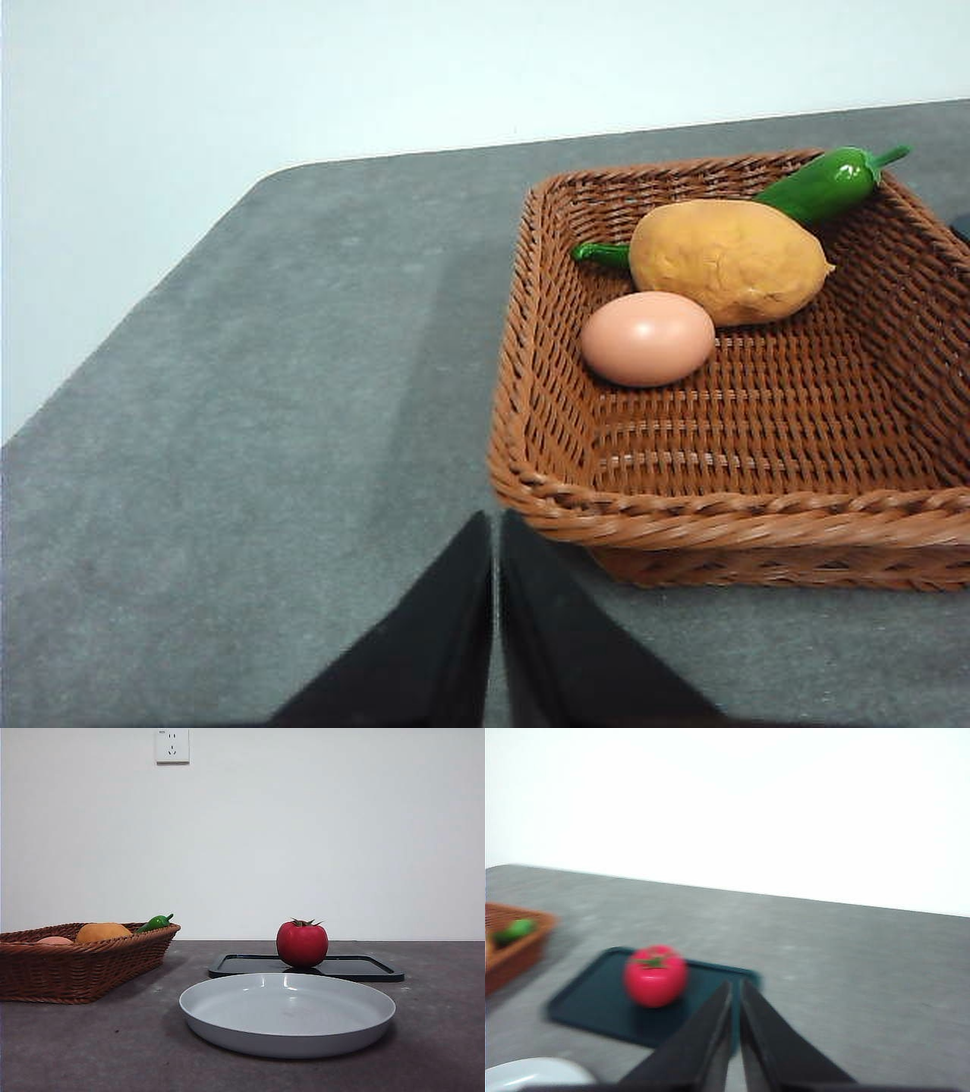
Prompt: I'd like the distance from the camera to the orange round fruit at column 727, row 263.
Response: The camera is 31.8 centimeters from the orange round fruit at column 727, row 263.

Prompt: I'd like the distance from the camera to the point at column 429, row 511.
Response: The camera is 28.4 centimeters from the point at column 429, row 511.

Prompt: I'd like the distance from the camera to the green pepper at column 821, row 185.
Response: The camera is 35.7 centimeters from the green pepper at column 821, row 185.

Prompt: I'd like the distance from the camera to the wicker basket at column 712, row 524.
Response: The camera is 18.7 centimeters from the wicker basket at column 712, row 524.

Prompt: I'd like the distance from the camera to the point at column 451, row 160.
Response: The camera is 68.8 centimeters from the point at column 451, row 160.

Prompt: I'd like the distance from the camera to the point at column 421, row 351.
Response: The camera is 38.8 centimeters from the point at column 421, row 351.

